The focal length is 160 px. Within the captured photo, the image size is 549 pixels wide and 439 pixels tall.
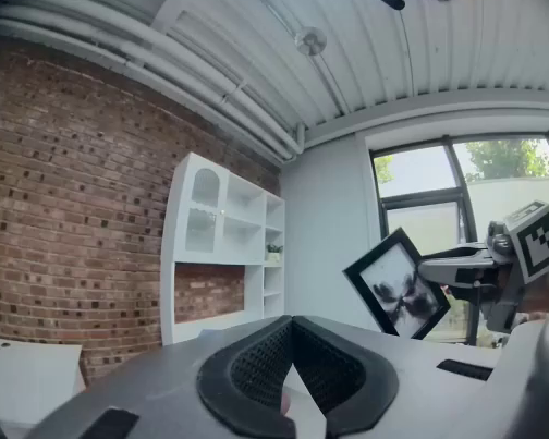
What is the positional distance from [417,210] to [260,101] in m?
2.073

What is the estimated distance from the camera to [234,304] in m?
1.389

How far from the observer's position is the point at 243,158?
177.1 centimetres

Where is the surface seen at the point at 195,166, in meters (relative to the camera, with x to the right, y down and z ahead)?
(-0.492, -0.337, 0.970)

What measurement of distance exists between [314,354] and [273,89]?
2.004 meters

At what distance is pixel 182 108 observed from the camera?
1243 mm

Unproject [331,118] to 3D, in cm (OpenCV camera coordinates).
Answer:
(67.6, -125.2, 179.6)

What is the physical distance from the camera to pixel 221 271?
1.358 metres

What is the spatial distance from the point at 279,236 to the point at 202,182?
89.9cm

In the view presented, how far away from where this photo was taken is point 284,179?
7.282ft

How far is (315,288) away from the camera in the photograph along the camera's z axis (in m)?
1.600

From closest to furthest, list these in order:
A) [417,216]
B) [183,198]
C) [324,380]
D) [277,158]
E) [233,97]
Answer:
[324,380] → [183,198] → [233,97] → [417,216] → [277,158]

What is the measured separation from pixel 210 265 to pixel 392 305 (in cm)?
133.5

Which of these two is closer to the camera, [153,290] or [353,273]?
[353,273]

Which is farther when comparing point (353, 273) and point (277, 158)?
point (277, 158)

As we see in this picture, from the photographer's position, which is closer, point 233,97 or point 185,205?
point 185,205

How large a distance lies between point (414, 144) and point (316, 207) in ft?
4.773

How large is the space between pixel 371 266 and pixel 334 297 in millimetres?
1507

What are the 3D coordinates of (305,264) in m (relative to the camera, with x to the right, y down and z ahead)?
(0.340, 0.490, 1.739)

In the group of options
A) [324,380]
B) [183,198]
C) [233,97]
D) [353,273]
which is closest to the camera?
[324,380]

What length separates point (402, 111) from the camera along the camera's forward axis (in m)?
1.271

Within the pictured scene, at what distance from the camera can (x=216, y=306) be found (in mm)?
1244

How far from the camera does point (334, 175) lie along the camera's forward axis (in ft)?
5.784
